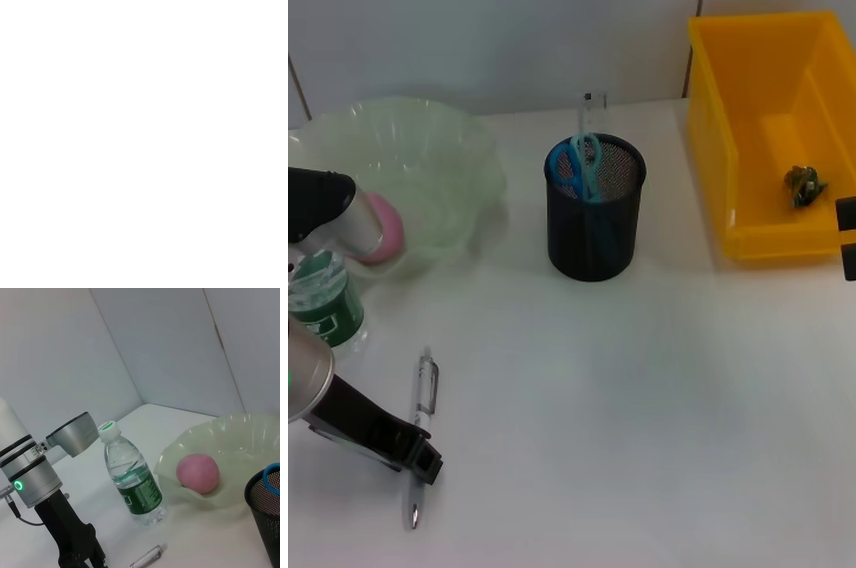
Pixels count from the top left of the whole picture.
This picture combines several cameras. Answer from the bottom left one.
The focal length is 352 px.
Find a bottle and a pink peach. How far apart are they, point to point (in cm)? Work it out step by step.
Bottle: at (134, 483), depth: about 52.8 cm
Pink peach: at (197, 472), depth: about 54.0 cm
Gap in the image plane: about 9.8 cm
Depth gap = 54.0 - 52.8 = 1.2 cm
Distance = sqrt(gap in the image plane^2 + depth gap^2) = sqrt(9.8^2 + 1.2^2) = 9.9 cm
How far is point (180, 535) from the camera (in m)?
0.518
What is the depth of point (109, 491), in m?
0.707
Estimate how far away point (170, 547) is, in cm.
50.6
